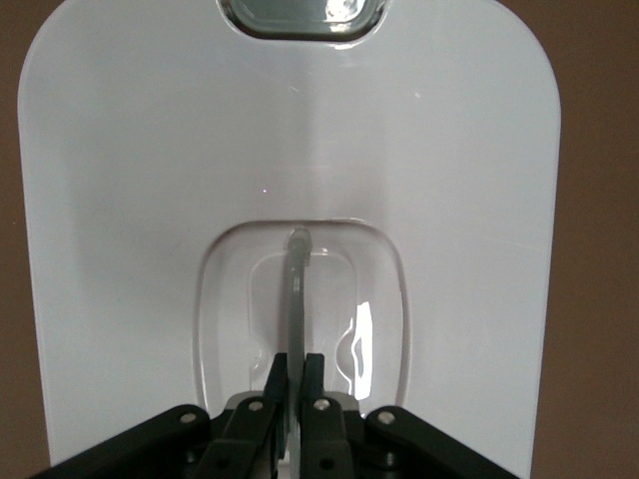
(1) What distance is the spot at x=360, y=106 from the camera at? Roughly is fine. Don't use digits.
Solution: eighteen centimetres
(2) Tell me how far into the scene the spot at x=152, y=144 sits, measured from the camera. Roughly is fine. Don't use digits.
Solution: eighteen centimetres
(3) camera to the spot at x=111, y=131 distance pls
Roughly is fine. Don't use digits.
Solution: seventeen centimetres
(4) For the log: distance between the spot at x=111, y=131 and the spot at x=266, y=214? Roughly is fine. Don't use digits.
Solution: eight centimetres
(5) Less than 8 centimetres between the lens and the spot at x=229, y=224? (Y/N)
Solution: N
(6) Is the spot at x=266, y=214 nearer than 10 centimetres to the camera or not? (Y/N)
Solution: N
